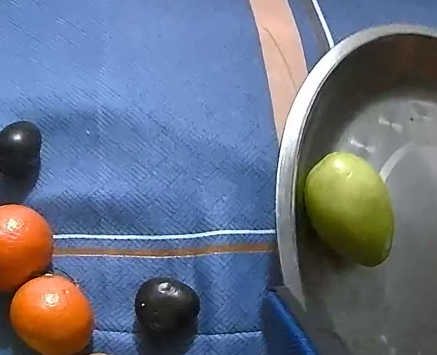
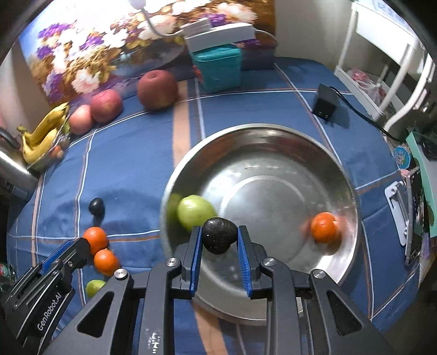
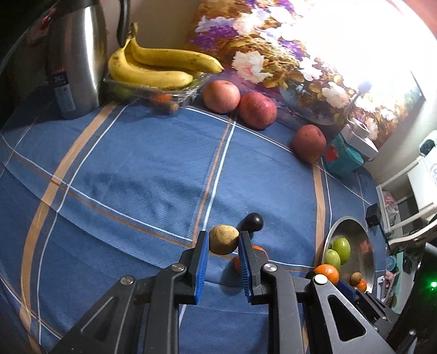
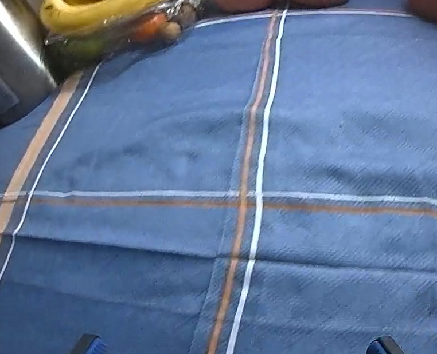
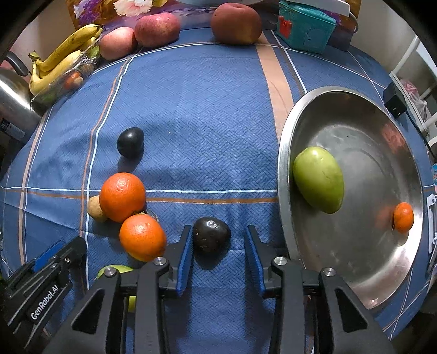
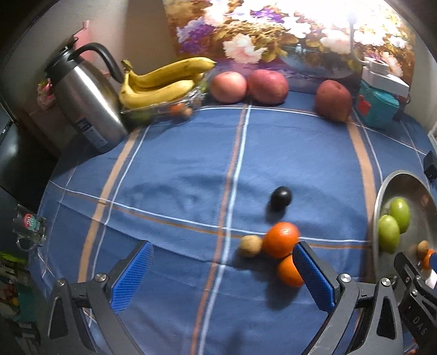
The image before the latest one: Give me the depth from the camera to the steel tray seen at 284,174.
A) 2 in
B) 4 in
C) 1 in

B)

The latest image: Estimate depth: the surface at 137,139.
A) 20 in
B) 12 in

B)

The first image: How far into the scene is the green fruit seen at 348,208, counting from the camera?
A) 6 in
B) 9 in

A)

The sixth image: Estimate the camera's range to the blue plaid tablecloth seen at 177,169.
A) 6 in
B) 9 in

B)

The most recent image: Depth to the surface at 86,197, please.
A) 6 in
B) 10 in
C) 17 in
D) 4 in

B)

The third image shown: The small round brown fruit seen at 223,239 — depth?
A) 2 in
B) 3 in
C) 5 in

C)

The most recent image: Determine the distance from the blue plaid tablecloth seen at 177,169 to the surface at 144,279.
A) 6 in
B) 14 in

A)

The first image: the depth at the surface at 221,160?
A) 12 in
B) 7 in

B)

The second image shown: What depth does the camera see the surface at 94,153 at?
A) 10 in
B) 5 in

A)

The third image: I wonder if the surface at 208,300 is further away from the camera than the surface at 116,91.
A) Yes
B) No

B)

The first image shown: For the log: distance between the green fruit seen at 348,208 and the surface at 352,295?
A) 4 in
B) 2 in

B)

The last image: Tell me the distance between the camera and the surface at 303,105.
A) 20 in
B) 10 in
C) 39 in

B)

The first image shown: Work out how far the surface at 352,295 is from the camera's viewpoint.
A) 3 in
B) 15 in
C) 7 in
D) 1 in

C)

